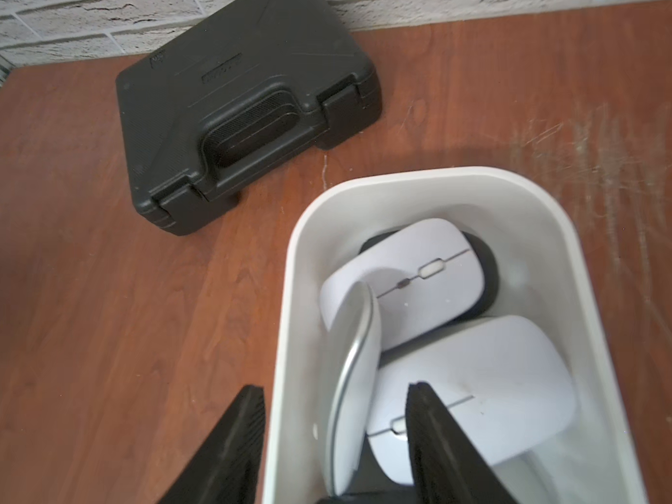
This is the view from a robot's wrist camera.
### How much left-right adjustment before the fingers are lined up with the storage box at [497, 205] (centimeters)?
Approximately 10.3cm right.

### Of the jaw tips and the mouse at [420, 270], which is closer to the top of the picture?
The mouse at [420, 270] is nearer the top of the picture than the jaw tips.

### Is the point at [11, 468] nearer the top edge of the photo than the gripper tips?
No.

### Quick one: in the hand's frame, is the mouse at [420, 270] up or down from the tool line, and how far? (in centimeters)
It's 2.6cm down in the gripper's frame.

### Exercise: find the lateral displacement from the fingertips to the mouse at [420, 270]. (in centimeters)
I'd say 4.8cm right.

